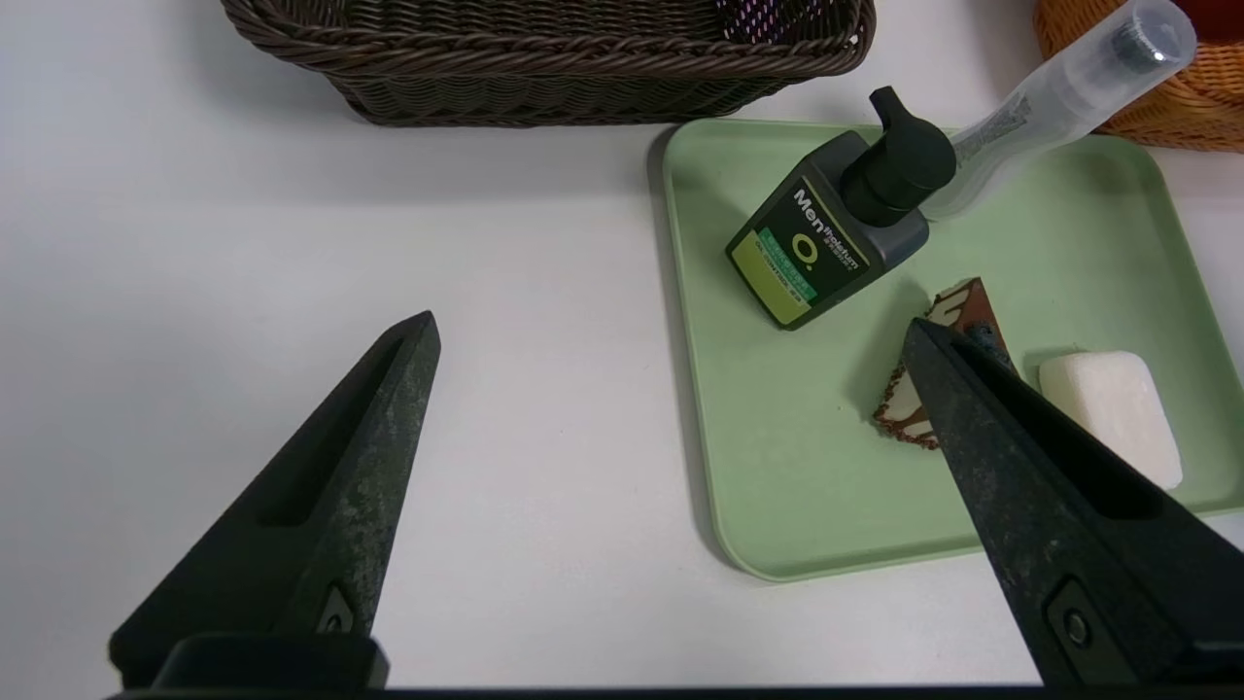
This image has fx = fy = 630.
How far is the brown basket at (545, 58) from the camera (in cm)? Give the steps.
Physical span ≈ 25.6 cm
Edges: (293, 64), (859, 64)
Apparent span = 859 - 293 = 566 px
Distance from the camera = focal length × physical span / apparent span = 630 × 25.6 / 566 = 28.5 cm
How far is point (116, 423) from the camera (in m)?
0.279
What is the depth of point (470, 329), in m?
0.327
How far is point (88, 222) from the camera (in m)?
0.301
